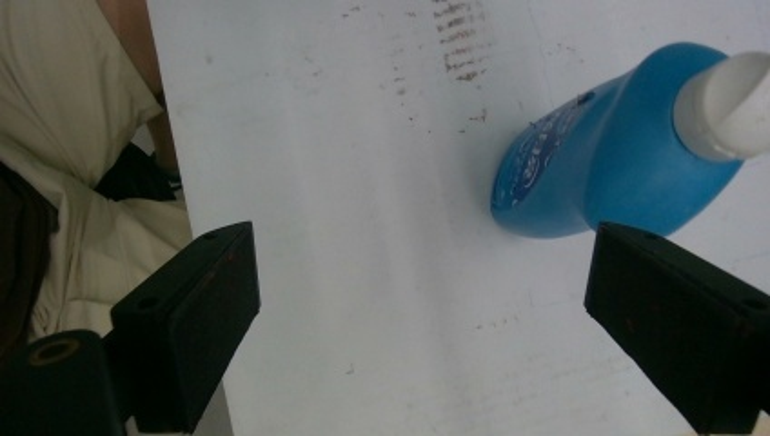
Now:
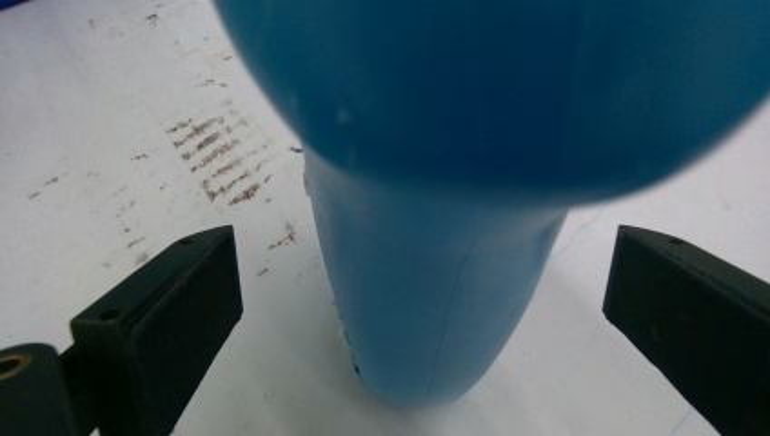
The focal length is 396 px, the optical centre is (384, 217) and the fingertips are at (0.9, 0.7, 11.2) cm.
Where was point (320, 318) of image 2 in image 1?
[482, 170]
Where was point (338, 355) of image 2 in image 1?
[482, 193]
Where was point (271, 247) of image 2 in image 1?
[470, 119]
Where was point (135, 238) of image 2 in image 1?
[399, 76]
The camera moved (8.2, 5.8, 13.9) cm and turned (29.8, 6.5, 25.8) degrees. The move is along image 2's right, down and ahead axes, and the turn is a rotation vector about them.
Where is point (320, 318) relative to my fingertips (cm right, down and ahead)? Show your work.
Same point in image 1: (482, 170)
Lens distortion: small
With the camera's turn undone = (482, 170) rotated by (-29.8, -6.5, -25.8) degrees = (456, 346)
Shift in x = 456 − 320 = 136 px
Pixels from centre = 456 − 384 = 72 px
Depth = (focal length × move right − pixels from centre × move ahead) ÷ shift = (396 × 8.2 − 72 × 13.9) ÷ 136 = (3247.2 − 1000.8) ÷ 136 = 2246.4 ÷ 136 = 16.5 cm
Right of the camera = (x − centre x) × depth ÷ focal length = (320 − 384) × 16.5 ÷ 396 = -2.7 cm
Down from the camera = (y − centre y) × depth ÷ focal length = (318 − 217) × 16.5 ÷ 396 = 4.2 cm
Offset = (right, down, depth) − fingertips = (-2.7, 4.2, 16.5) − (0.9, 0.7, 11.2) = (-3.6, 3.5, 5.3) cm
If I closed now, would that point be between the fingertips? no
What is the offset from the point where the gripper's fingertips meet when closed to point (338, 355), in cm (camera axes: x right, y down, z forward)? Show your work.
Same point in image 1: (482, 193)
Lens distortion: small
With the camera's turn undone = (482, 193) rotated by (-29.8, -6.5, -25.8) degrees = (469, 368)
Shift in x = 469 − 338 = 131 px
Pixels from centre = 469 − 384 = 85 px
Depth = (focal length × move right − pixels from centre × move ahead) ÷ shift = (396 × 8.2 − 85 × 13.9) ÷ 131 = (3247.2 − 1181.5) ÷ 131 = 2065.7 ÷ 131 = 15.8 cm
Right of the camera = (x − centre x) × depth ÷ focal length = (338 − 384) × 15.8 ÷ 396 = -1.8 cm
Down from the camera = (y − centre y) × depth ÷ focal length = (355 − 217) × 15.8 ÷ 396 = 5.5 cm
Offset = (right, down, depth) − fingertips = (-1.8, 5.5, 15.8) − (0.9, 0.7, 11.2) = (-2.7, 4.8, 4.6) cm
If I closed now, would that point be between the fingertips? no
